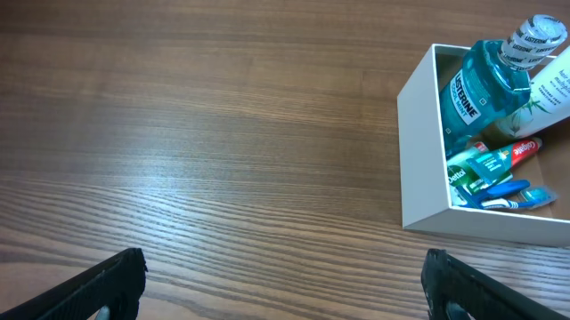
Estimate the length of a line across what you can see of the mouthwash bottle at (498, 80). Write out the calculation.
Real size ≈ 7.1 cm
Edges: (473, 47), (518, 107)
Apparent size = √((518 − 473)² + (107 − 47)²) = 75 px
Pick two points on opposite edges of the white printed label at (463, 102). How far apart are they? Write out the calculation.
Real size ≈ 5.4 cm
Edges: (453, 78), (472, 122)
Apparent size = √((472 − 453)² + (122 − 78)²) = 48 px
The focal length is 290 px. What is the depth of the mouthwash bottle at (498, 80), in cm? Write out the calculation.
Distance = focal length × real size ÷ apparent size = 290 × 7.1 ÷ 75 = 27.5 cm
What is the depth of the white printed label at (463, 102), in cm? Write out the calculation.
Distance = focal length × real size ÷ apparent size = 290 × 5.4 ÷ 48 = 32.6 cm
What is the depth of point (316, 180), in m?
0.356
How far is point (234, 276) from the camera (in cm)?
31.3
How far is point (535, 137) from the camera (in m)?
0.372
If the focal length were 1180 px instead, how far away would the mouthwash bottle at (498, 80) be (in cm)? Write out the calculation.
Distance = focal length × real size ÷ apparent size = 1180 × 7.1 ÷ 75 = 111.7 cm
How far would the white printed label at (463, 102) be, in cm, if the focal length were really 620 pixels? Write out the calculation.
Distance = focal length × real size ÷ apparent size = 620 × 5.4 ÷ 48 = 69.8 cm
